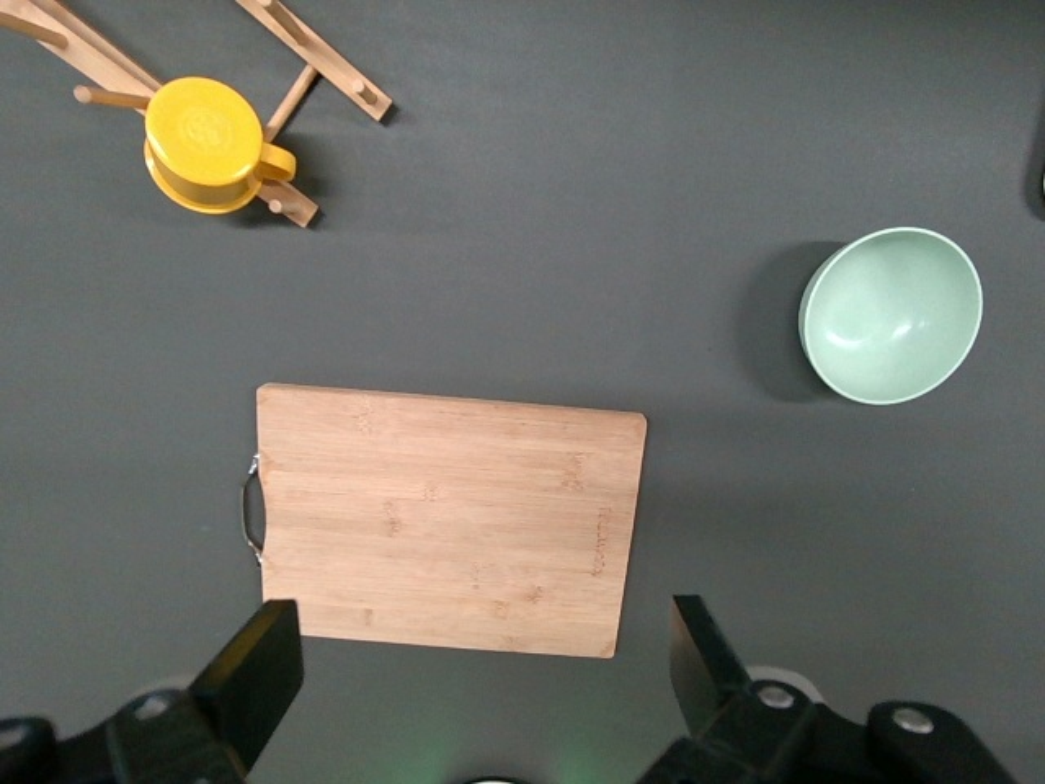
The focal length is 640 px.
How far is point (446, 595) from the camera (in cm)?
57.8
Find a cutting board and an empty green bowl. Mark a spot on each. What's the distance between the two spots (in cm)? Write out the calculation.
Cutting board: pixel (440, 518), depth ≈ 55.8 cm
Empty green bowl: pixel (889, 312), depth ≈ 51.6 cm
Gap across the image ≈ 41.3 cm
Depth gap = 55.8 - 51.6 = 4.2 cm
Total distance = √(gap across the image² + depth gap²) = √(41.3² + 4.2²) = 41.5 cm
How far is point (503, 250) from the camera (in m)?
0.513
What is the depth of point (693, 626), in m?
0.132
